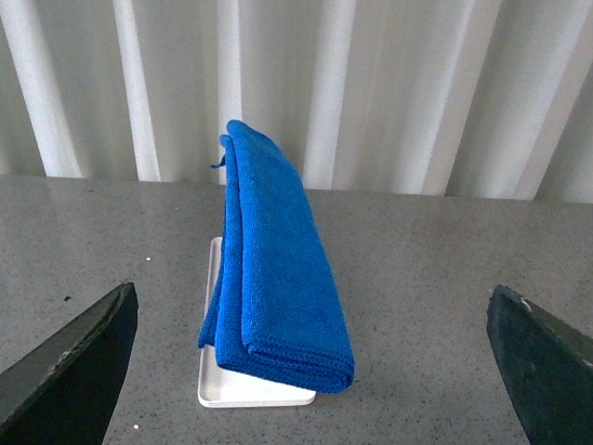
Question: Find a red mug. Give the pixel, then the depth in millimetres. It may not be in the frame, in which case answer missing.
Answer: missing

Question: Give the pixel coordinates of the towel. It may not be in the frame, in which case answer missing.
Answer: x=275, y=260

